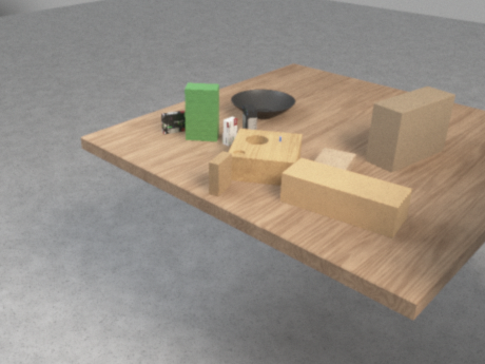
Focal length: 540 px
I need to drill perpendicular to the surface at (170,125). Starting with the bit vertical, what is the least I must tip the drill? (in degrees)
90
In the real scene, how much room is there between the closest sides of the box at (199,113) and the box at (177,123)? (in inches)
0.5
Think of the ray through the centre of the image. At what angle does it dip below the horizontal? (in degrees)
29
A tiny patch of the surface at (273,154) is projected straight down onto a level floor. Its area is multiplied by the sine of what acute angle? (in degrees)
89
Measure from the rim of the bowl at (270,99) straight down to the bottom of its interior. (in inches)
1.3
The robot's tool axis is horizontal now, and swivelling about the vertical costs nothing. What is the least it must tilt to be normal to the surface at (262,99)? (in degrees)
53
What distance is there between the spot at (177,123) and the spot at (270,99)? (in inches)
10.4
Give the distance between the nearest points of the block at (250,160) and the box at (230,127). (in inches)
1.2
